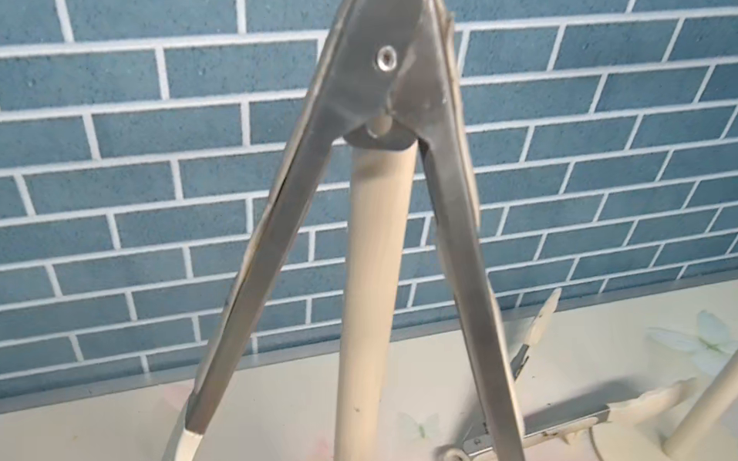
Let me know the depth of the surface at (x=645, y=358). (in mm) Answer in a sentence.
The surface at (x=645, y=358) sits about 612 millimetres away.

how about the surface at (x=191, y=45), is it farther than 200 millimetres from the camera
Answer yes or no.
yes

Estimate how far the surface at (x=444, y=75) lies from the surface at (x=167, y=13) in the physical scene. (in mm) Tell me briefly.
About 312 millimetres.

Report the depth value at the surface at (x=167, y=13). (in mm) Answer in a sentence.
The surface at (x=167, y=13) sits about 367 millimetres away.

